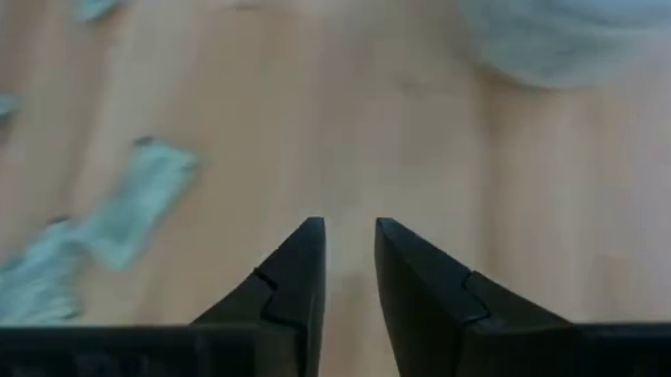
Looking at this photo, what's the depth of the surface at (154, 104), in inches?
7.9 inches.
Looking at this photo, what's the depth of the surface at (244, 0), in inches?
8.3 inches.
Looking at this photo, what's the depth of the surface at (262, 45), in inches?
8.0 inches.
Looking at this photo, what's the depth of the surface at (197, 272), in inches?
7.2 inches.
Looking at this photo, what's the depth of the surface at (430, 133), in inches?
7.5 inches.
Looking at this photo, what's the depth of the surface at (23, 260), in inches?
6.9 inches.
